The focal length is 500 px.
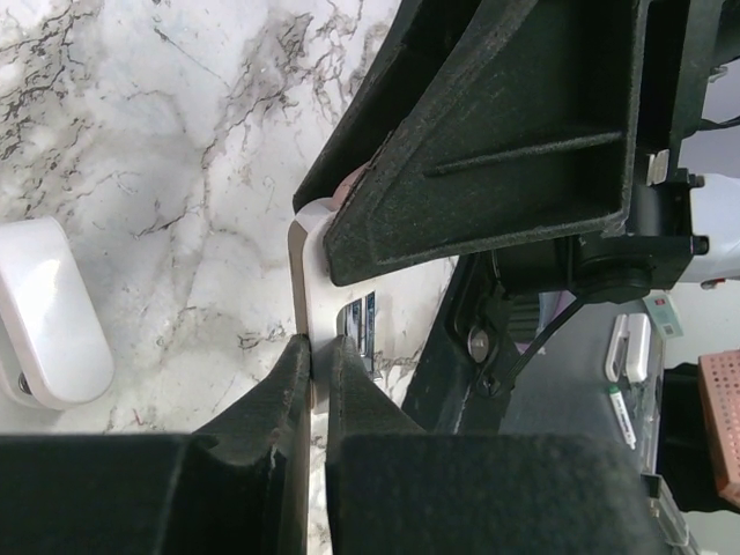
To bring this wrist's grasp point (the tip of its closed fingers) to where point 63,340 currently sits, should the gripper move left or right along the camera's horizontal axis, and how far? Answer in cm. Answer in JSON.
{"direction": "left", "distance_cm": 8.2}

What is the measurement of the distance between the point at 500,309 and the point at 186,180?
0.29 meters

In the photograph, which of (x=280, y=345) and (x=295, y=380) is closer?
(x=295, y=380)

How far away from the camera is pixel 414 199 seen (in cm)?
13.1

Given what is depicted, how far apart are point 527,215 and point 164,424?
0.17 m

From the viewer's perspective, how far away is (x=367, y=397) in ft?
0.31

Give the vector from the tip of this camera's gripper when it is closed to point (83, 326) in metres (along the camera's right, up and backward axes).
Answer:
(-0.078, 0.005, -0.007)

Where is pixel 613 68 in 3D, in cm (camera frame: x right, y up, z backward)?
(5.7, 4.9, -12.0)

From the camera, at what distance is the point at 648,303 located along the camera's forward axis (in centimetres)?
78.1

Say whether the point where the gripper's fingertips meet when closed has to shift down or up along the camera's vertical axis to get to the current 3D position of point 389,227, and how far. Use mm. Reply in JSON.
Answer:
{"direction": "up", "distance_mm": 34}

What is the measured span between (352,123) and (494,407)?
1.078ft

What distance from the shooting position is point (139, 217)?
21.2cm

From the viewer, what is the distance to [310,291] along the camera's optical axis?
0.14 meters

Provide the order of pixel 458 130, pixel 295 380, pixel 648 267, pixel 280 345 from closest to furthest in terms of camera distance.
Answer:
pixel 295 380 < pixel 458 130 < pixel 280 345 < pixel 648 267

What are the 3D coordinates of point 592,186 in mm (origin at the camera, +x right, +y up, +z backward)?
(60, 25, -138)

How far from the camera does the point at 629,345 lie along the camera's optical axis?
0.66 m

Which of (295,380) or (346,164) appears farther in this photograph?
(346,164)

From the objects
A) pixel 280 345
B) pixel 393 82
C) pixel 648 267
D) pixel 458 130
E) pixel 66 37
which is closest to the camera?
pixel 458 130

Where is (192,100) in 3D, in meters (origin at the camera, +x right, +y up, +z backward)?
(-0.086, 0.085, -0.238)

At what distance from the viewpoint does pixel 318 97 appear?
0.30 meters

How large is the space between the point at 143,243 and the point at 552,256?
11.77 inches

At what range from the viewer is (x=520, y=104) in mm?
128

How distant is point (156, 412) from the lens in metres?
0.21

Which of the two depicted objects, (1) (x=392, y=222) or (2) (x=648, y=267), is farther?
(2) (x=648, y=267)

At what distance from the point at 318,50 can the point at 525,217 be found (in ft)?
0.73

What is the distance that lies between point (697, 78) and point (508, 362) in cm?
33.5

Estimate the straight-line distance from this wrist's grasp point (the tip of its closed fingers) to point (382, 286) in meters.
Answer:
0.18
